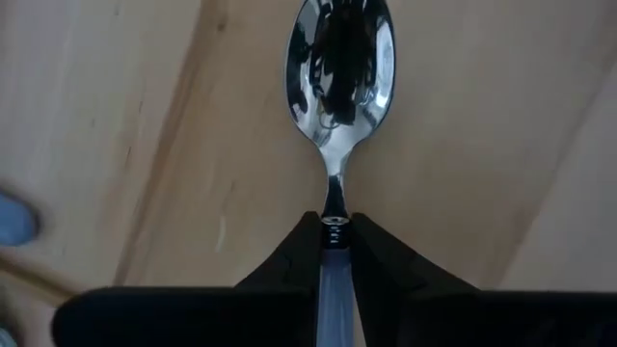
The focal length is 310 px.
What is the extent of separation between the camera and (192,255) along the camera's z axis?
12.0cm

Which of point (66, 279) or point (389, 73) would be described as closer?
point (389, 73)

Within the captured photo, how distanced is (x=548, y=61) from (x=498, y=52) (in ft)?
0.06

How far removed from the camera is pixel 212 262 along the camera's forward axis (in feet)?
0.40

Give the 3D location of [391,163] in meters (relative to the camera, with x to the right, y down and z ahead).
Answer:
(0.029, -0.005, 0.113)

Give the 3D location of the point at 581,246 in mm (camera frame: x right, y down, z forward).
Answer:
(99, 26, 113)

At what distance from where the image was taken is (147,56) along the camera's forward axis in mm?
113

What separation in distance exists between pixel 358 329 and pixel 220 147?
86 millimetres

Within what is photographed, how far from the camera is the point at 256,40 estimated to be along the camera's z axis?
111mm

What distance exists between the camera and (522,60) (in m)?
0.11

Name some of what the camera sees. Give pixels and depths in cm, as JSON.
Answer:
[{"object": "lavender handle", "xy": [335, 299], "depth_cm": 10.4}]

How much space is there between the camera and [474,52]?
0.11m

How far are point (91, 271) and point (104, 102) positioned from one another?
67 millimetres

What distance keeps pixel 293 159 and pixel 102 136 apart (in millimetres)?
73

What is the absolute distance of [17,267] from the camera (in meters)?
0.12

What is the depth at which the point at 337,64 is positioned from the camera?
0.10 meters
